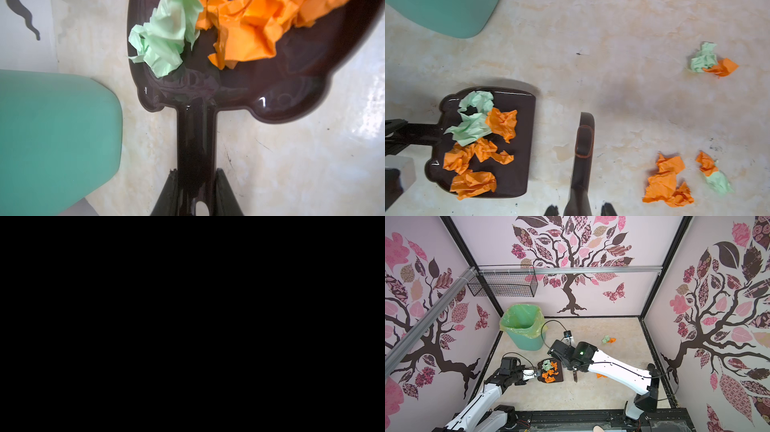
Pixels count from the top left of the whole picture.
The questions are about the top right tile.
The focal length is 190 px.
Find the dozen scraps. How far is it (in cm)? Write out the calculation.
Pixel: (475, 183)
Opposite edges: (469, 170), (475, 195)
Size in pixels = sqrt((475 - 469)^2 + (195 - 170)^2) = 26 px
Actual size ≈ 3.8 cm
Depth = focal length * actual size / size in pixels = 190 * 3.8 / 26 = 27.8 cm
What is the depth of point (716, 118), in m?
0.390
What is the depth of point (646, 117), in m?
0.381
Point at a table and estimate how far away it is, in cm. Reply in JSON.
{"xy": [609, 19], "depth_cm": 42.6}
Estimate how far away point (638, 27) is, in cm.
42.6
